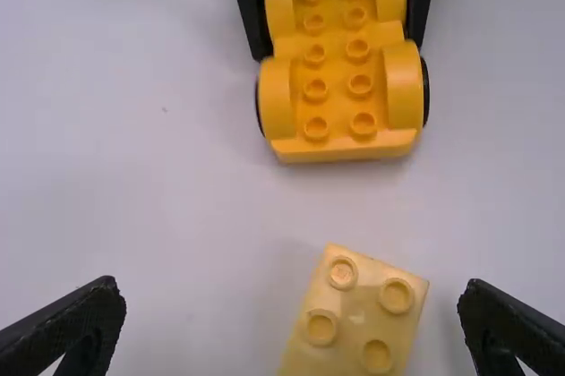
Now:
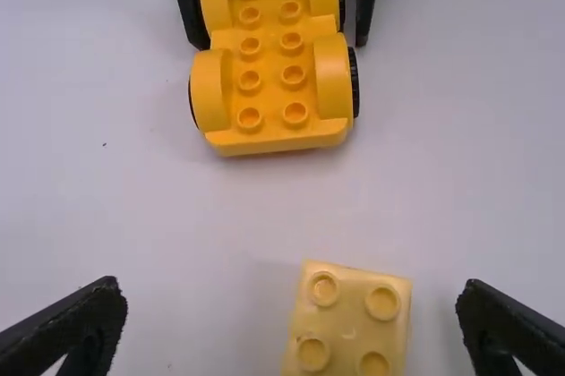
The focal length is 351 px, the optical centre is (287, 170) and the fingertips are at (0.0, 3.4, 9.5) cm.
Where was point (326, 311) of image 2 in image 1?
[339, 292]
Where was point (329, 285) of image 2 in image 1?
[346, 269]
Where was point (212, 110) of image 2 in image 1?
[280, 119]
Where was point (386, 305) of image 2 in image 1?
[399, 299]
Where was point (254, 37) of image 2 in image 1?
[319, 44]
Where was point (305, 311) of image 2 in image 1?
[320, 290]
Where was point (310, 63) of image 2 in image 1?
[378, 72]
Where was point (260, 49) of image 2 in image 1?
[325, 57]
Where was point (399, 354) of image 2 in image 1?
[404, 347]
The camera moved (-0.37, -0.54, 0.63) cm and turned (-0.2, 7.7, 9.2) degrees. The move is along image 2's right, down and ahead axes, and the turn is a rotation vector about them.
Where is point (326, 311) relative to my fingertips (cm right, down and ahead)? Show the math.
Same point in image 1: (339, 292)
Lens distortion: small
Corrected for the turn = (339, 292) rotated by (0.2, -7.7, -9.2) degrees = (310, 283)
Parallax in y = 283 - 311 = -28 px
Pixels from centre = 283 - 170 = 113 px
Depth = (focal length * move down - pixels from centre * move ahead) / parallax = (351 * (-0.54) - 113 * 0.63) / (-28) = (-189.54 - 71.19) / (-28) = -260.73 / (-28) = 9.3 cm
Right of the camera = (x - centre x) * depth / focal length = (326 - 287) * 9.3 / 351 = 1.0 cm
Down from the camera = (y - centre y) * depth / focal length = (311 - 170) * 9.3 / 351 = 3.7 cm
Offset = (right, down, depth) - fingertips = (1.0, 3.7, 9.3) - (0.0, 3.4, 9.5) = (1.0, 0.3, -0.2) cm
Between the fingers? yes
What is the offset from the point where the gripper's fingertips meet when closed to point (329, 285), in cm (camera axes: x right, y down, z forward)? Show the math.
Same point in image 1: (346, 269)
Lens distortion: small
Corrected for the turn = (346, 269) rotated by (0.2, -7.7, -9.2) degrees = (313, 259)
Parallax in y = 259 - 285 = -26 px
Pixels from centre = 259 - 170 = 89 px
Depth = (focal length * move down - pixels from centre * move ahead) / parallax = (351 * (-0.54) - 89 * 0.63) / (-26) = (-189.54 - 56.07) / (-26) = -245.61 / (-26) = 9.4 cm
Right of the camera = (x - centre x) * depth / focal length = (329 - 287) * 9.4 / 351 = 1.1 cm
Down from the camera = (y - centre y) * depth / focal length = (285 - 170) * 9.4 / 351 = 3.1 cm
Offset = (right, down, depth) - fingertips = (1.1, 3.1, 9.4) - (0.0, 3.4, 9.5) = (1.1, -0.3, -0.1) cm
Between the fingers? yes
